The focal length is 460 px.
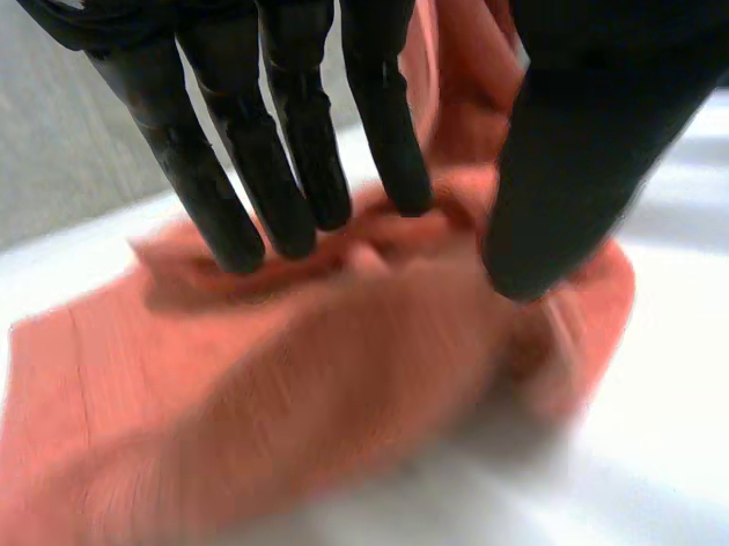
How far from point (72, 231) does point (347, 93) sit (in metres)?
0.543

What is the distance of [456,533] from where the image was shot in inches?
8.25

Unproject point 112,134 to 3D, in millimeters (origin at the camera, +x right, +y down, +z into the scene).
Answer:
(-373, -205, 671)

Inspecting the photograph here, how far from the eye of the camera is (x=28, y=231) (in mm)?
639

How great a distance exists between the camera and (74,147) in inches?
25.48

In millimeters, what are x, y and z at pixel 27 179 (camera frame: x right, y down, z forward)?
(-466, -129, 624)

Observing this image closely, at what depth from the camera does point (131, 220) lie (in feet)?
2.087

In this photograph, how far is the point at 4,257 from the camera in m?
0.599

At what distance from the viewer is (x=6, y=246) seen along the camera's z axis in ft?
2.058

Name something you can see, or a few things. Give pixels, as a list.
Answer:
- towel (285, 378)

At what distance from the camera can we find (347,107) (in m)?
0.899

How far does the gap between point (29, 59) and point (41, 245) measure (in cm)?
24.4

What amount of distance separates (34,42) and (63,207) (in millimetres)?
217

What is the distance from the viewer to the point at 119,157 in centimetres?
68.4

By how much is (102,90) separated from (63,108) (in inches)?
2.28
